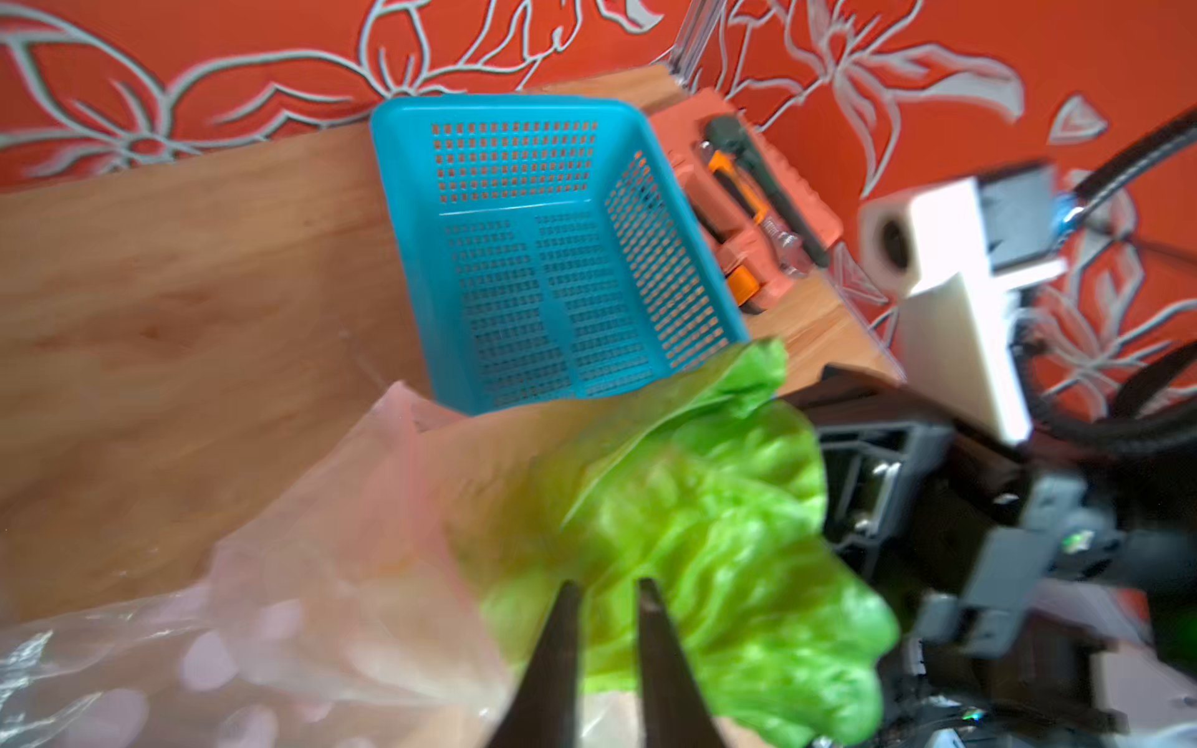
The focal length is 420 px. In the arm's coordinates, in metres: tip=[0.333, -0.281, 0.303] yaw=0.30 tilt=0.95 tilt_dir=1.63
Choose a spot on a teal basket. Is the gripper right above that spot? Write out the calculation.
Teal basket: at (571, 297)
Where the gripper would land: (592, 596)
Gap right in the image ≈ 0.052 m, after correcting for the viewing angle (in raw pixels, the point is left of the landing spot)
Gap up in the image ≈ 0.259 m
Image right, in the arm's axes = (cos(yaw), sin(yaw)) = (cos(0.30), sin(0.30)) = (0.955, 0.296)
Image up, in the arm's axes = (-sin(yaw), cos(yaw)) = (-0.296, 0.955)
Move = gap right × image right + gap up × image up = 0.052 × (0.955, 0.296) + 0.259 × (-0.296, 0.955) = (-0.027, 0.263) m
New position = tip + move = (0.333, -0.281) + (-0.027, 0.263) = (0.306, -0.018) m
Distance to move = √((-0.027)² + 0.263²) = 0.264 m
Lined up (within 0.02 m)? 0.264 ≥ 0.02, so no
